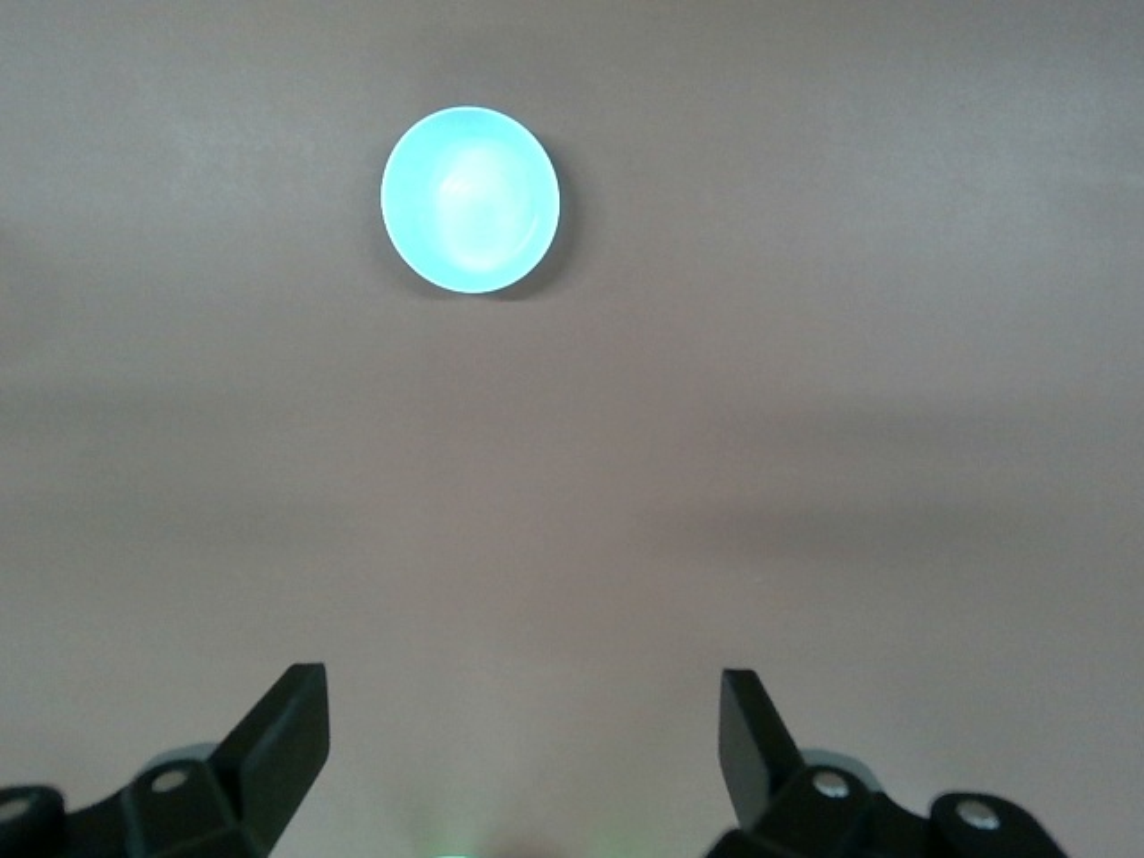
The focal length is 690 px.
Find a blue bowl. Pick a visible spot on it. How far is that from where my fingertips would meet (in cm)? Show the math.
Where the fingertips would meet: at (530, 683), depth: about 16.4 cm
Blue bowl: at (471, 192), depth: about 48.6 cm
Forward = object depth - fingertip depth = 48.6 - 16.4 = 32.2 cm
Right of the fingertips: about -6.4 cm
Down from the fingertips: about -22.9 cm
Distance = sqrt(forward^2 + right^2 + down^2) = sqrt(32.2^2 + (-6.4)^2 + (-22.9)^2) = 40.0 cm
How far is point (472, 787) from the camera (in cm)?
62.6
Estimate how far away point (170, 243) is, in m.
0.51
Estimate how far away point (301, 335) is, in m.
0.53
